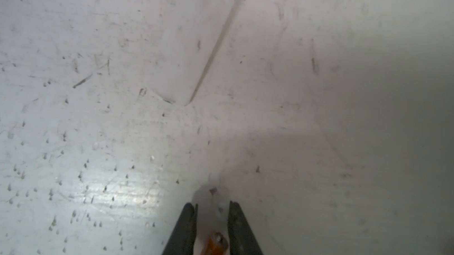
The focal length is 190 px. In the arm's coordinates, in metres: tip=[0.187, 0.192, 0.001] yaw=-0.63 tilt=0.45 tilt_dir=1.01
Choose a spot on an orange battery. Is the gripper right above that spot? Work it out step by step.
Orange battery: at (213, 252)
Spot straight below the gripper: (209, 207)
Error right in the image: about 0.002 m
Error up in the image: about -0.018 m
Image right, in the arm's axes = (cos(yaw), sin(yaw)) = (cos(-0.63), sin(-0.63)) = (0.808, -0.589)
Image up, in the arm's axes = (-sin(yaw), cos(yaw)) = (0.589, 0.808)
Move = error right * image right + error up * image up = 0.002 * (0.808, -0.589) + (-0.018) * (0.589, 0.808) = (-0.009, -0.016) m
Target = tip + move = (0.187, 0.192) + (-0.009, -0.016) = (0.178, 0.176) m
Distance to move = sqrt((-0.009)^2 + (-0.016)^2) = 0.018 m
Lined up (within 0.02 m)? 0.018 < 0.02, so yes
